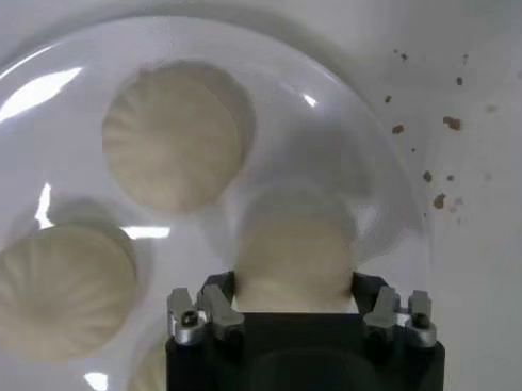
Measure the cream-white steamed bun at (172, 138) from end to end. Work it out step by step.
Physical size ≈ 8.6 cm
Opposite edges: (168, 69), (177, 212)
Apparent size = √((177 − 168)² + (212 − 69)²) = 143 px
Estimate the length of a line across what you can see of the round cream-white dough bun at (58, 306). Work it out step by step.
Physical size ≈ 7.5 cm
Opposite edges: (58, 226), (58, 360)
Apparent size = 360 − 226 = 134 px
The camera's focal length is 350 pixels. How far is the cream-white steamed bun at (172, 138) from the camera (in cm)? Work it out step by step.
Distance from the camera = focal length × physical size ÷ apparent size = 350 × 8.6 ÷ 143 = 21.0 cm
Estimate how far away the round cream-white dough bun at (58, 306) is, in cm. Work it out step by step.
Distance from the camera = focal length × physical size ÷ apparent size = 350 × 7.5 ÷ 134 = 19.6 cm
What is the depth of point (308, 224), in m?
0.234
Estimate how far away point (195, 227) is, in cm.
23.2
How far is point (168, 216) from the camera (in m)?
0.229
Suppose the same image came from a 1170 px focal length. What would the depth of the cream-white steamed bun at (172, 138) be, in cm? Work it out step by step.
Distance from the camera = focal length × physical size ÷ apparent size = 1170 × 8.6 ÷ 143 = 70.4 cm
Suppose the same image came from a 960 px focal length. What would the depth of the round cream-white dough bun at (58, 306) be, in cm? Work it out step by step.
Distance from the camera = focal length × physical size ÷ apparent size = 960 × 7.5 ÷ 134 = 53.7 cm
